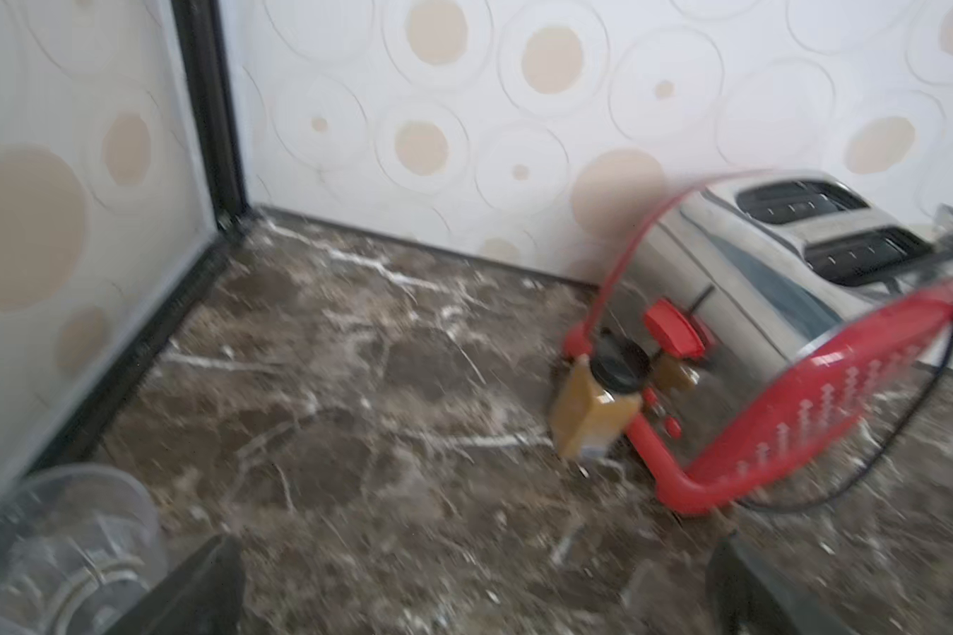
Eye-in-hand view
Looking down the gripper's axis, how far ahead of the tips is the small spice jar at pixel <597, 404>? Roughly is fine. 8 inches
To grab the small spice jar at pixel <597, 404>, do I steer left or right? right
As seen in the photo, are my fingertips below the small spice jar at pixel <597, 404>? yes
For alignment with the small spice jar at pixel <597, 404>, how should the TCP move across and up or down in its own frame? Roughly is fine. right: 4 inches, down: 5 inches
